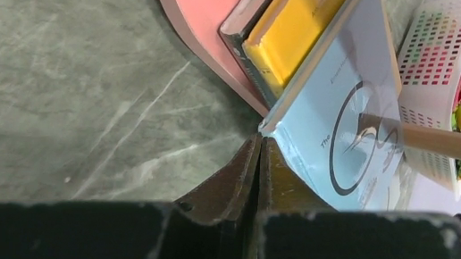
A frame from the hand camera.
Would pulling the light blue book to the left bring it closer to the centre of the photo? Return JSON.
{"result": "yes"}
Suppose the lens faces north horizontally: is the light blue book more to the east or west of the image centre? Return JSON.
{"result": "east"}
